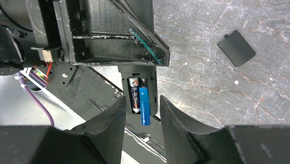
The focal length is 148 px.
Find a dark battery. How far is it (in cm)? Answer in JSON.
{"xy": [134, 96], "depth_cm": 15.9}
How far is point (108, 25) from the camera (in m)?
0.120
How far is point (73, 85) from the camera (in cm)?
34.6
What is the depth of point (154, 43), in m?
0.123
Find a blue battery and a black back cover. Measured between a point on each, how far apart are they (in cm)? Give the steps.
Blue battery: at (144, 106), depth ≈ 15.8 cm
Black back cover: at (237, 47), depth ≈ 25.8 cm
Offset across the image ≈ 18.4 cm
Depth offset = 25.8 − 15.8 = 10.0 cm
Total distance = √(offset across the image² + depth offset²) = √(18.4² + 10.0²) = 20.9 cm
